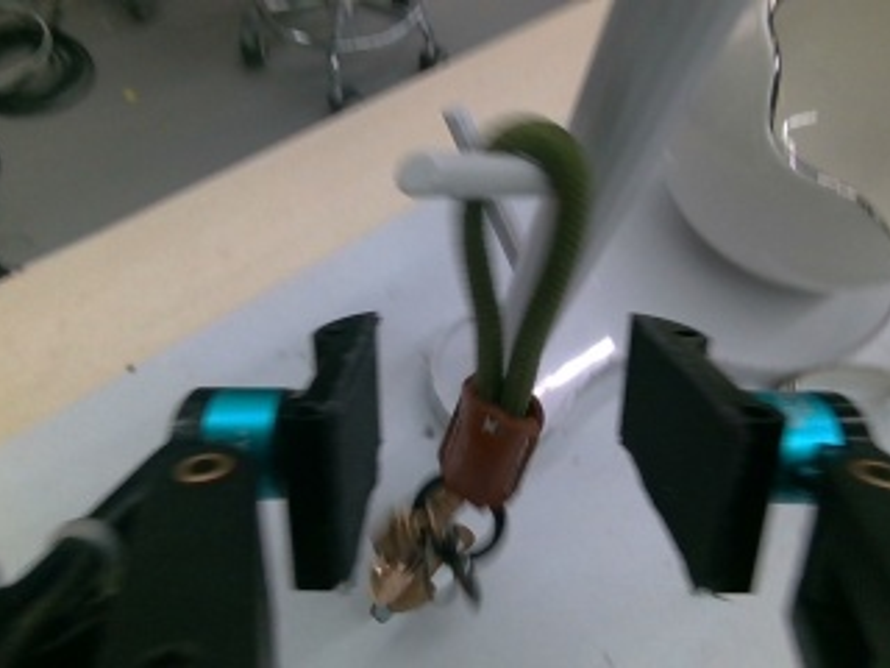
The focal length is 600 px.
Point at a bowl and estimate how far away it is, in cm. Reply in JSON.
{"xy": [883, 126], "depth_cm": 26.6}
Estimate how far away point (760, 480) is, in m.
0.073
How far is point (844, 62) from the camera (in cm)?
25.9
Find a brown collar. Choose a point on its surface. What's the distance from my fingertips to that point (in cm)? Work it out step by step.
Where the fingertips would meet: at (500, 368), depth: about 11.2 cm
Brown collar: at (490, 443), depth: about 12.6 cm
Forward = object depth - fingertip depth = 12.6 - 11.2 = 1.4 cm
Right of the fingertips: about -0.1 cm
Down from the fingertips: about 1.7 cm
Total distance = sqrt(forward^2 + right^2 + down^2) = sqrt(1.4^2 + (-0.1)^2 + 1.7^2) = 2.2 cm
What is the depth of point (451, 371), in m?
0.234
